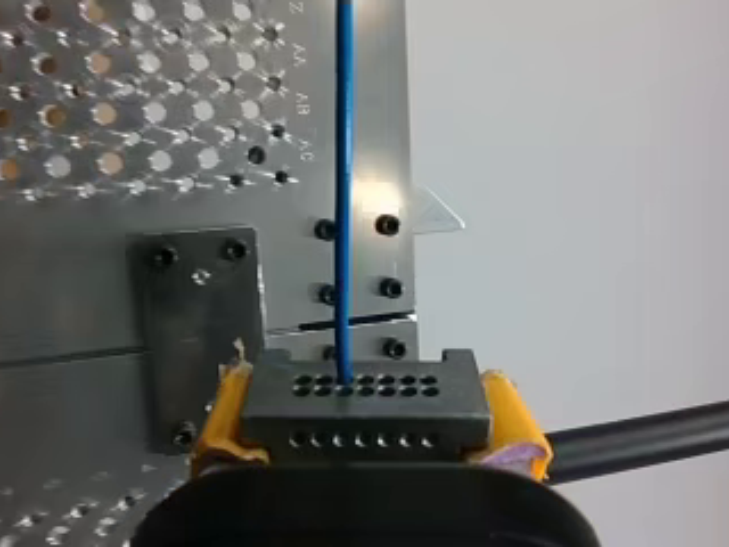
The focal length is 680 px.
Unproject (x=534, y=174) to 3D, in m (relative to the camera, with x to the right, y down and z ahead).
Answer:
(0.091, -0.053, 0.370)

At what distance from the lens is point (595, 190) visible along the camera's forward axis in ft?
1.26

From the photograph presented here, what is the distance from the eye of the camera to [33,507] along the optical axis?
295 millimetres

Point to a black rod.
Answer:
(691, 429)

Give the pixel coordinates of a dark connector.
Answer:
(365, 399)

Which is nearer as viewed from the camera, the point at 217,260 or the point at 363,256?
the point at 217,260

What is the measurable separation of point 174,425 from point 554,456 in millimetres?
223

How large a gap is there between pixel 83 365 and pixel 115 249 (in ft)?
0.17

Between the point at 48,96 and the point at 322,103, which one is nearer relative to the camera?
the point at 48,96

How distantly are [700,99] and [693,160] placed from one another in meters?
0.03

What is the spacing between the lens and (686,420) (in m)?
0.43

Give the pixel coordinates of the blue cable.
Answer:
[345, 172]

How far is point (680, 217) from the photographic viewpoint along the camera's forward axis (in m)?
0.40

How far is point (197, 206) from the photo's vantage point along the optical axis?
0.30 metres

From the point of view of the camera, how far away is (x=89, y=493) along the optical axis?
0.986 ft

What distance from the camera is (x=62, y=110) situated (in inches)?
10.94

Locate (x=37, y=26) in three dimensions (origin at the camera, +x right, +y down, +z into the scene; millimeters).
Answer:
(-128, -97, 272)

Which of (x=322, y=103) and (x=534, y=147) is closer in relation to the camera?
(x=322, y=103)

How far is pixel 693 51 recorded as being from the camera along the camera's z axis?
38.2 centimetres

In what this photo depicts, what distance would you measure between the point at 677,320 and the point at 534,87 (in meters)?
0.17
